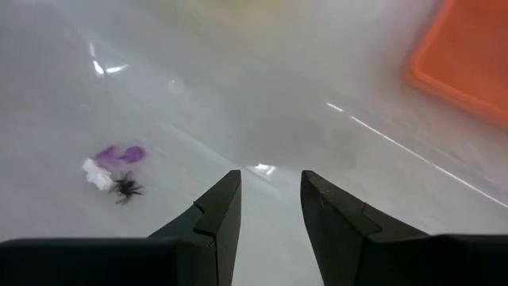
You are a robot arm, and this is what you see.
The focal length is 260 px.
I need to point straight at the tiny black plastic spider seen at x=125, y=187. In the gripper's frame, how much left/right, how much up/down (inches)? 5.2 left, 2.8 down
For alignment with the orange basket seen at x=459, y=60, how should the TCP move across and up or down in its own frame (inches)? 5.7 right, 1.8 up
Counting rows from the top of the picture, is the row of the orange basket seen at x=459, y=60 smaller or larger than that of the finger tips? smaller
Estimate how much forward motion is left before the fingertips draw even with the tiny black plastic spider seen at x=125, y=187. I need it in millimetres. 117
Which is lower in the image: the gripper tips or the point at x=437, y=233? the point at x=437, y=233
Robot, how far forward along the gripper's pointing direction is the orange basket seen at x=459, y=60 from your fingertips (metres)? 0.107
